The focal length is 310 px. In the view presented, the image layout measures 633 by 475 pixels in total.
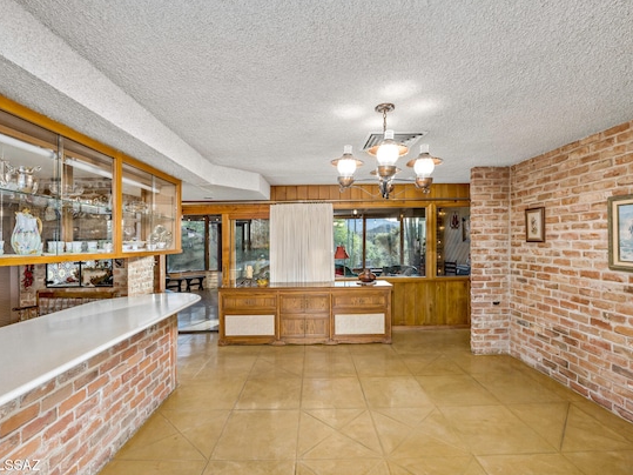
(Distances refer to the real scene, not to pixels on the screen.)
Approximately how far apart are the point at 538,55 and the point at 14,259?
2.80 meters

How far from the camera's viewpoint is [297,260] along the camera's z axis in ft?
17.2

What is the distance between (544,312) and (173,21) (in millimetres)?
4179

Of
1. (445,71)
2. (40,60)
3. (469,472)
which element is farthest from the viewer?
(469,472)

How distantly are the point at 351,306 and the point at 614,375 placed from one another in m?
2.78

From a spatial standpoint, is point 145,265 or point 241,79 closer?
point 241,79

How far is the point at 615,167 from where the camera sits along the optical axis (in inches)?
105

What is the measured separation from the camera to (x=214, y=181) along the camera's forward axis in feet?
12.2

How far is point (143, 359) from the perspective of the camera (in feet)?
8.68

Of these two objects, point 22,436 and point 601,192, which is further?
point 601,192

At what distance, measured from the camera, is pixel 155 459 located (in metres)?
2.15

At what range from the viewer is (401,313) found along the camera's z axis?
525 centimetres

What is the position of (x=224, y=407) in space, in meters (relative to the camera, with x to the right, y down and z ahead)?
(-0.84, 1.55, 2.82)

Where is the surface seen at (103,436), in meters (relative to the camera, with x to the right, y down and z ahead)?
(-1.46, 1.36, 2.11)

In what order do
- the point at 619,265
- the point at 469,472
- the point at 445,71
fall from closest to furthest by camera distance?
the point at 445,71 → the point at 469,472 → the point at 619,265

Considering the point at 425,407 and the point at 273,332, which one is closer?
the point at 425,407

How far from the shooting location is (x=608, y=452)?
2.22 meters

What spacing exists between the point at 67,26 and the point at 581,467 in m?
3.80

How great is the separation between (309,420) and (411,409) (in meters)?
0.92

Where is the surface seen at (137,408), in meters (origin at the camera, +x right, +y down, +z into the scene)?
(-1.46, 1.40, 2.52)

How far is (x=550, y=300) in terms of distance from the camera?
339cm

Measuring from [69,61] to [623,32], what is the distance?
2.56 metres

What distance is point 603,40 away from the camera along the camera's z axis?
4.78 ft
